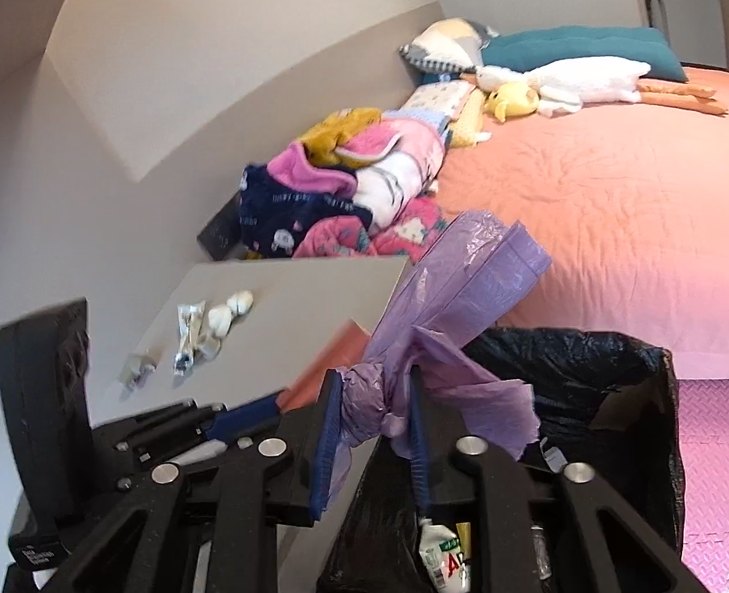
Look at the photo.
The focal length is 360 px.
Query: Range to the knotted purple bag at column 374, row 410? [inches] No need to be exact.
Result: Depth: 4 inches.
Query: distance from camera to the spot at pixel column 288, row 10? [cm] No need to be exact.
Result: Depth: 82 centimeters.
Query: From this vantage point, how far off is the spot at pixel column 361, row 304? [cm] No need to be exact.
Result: Somewhere near 40 centimeters.
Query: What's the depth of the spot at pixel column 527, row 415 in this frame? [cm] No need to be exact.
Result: The depth is 11 centimeters.
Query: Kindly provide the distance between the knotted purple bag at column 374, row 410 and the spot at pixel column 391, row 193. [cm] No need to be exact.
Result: roughly 73 centimeters
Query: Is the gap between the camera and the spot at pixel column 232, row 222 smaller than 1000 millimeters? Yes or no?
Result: yes
